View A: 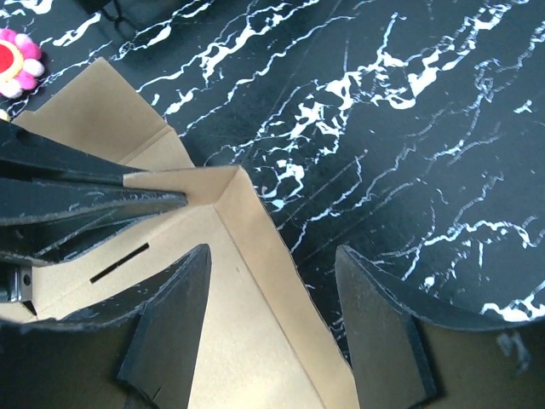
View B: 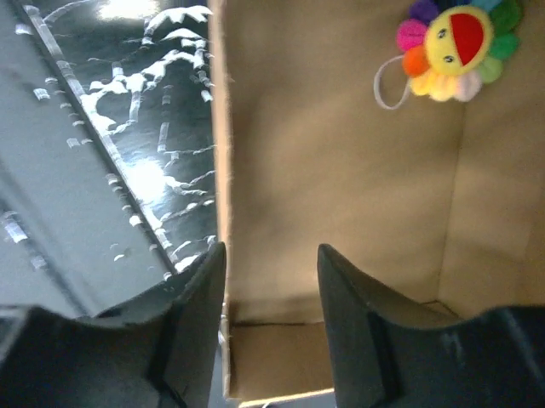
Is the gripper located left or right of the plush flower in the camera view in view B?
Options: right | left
left

